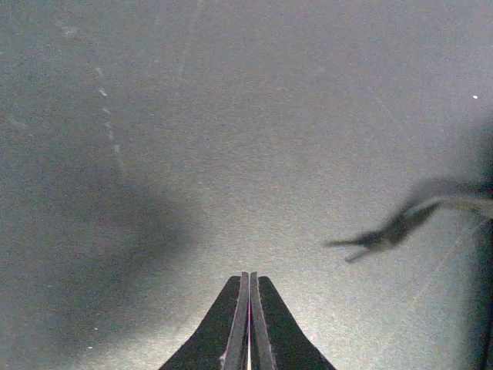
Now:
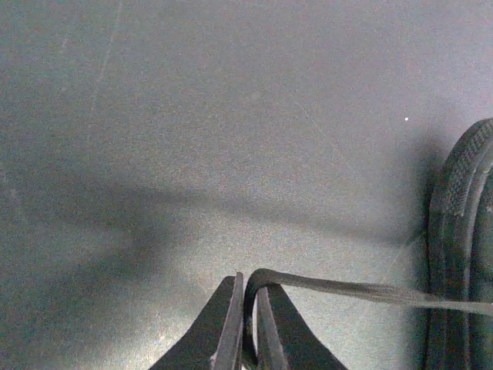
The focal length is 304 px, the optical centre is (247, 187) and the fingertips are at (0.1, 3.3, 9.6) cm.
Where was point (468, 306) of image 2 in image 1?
out of view
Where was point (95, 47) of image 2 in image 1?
[179, 31]
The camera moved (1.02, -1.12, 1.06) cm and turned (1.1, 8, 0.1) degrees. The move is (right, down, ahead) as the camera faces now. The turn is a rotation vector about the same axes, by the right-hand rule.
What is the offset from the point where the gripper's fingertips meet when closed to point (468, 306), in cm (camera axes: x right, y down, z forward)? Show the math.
Match in image 1: out of view, so can't triangulate
Estimated depth ≈ 18.0 cm
Right of the camera ≈ 13.3 cm
Down from the camera ≈ 7.1 cm
From the fingertips = (right, down, depth) - fingertips = (13.3, 7.1, 18.0) - (0.1, 3.3, 9.6) = (13.2, 3.8, 8.4) cm
Between the fingers? no
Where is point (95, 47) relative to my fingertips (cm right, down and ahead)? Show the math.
Match in image 1: (179, 31)
Lens distortion: small
Corrected for the turn = (179, 31) rotated by (-1.1, -8, -0.1) degrees = (133, 32)
Disparity in x = 133 - 95 = 38 px
Pixels from centre = 133 - 247 = -114 px
Depth = (focal length · move right - pixels from centre · move ahead) / disparity = (304 · 1.02 - (-114) · 1.06) / 38 = (310.08 - (-120.84)) / 38 = 430.92 / 38 = 11.3 cm
Right of the camera = (x - centre x) · depth / focal length = (95 - 247) · 11.3 / 304 = -5.7 cm
Down from the camera = (y - centre y) · depth / focal length = (47 - 187) · 11.3 / 304 = -5.2 cm
From the fingertips = (right, down, depth) - fingertips = (-5.7, -5.2, 11.3) - (0.1, 3.3, 9.6) = (-5.8, -8.5, 1.7) cm
Between the fingers? no
